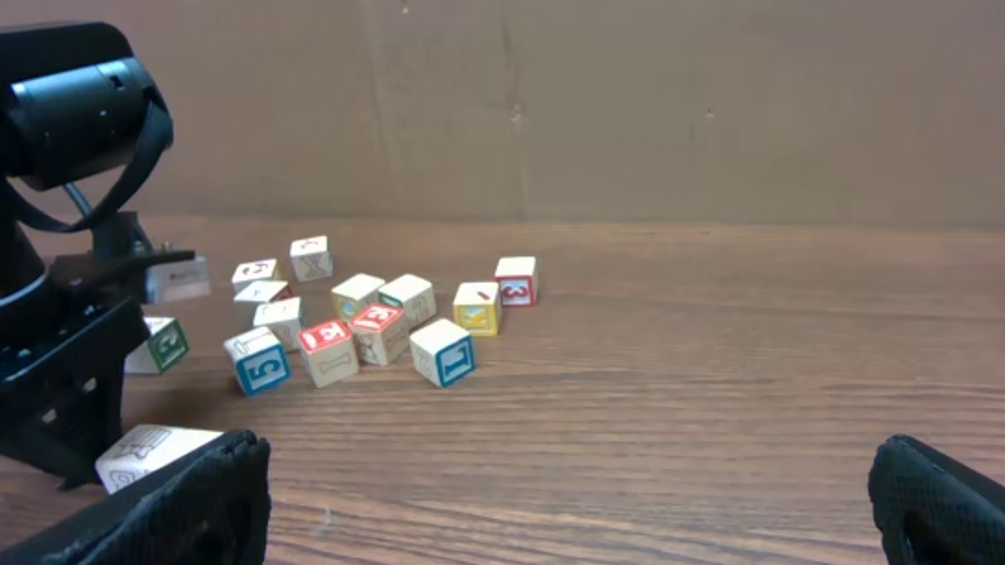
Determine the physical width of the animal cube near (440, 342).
Roughly 4.1 cm.
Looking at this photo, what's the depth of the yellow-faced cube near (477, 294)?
Roughly 45.0 cm.
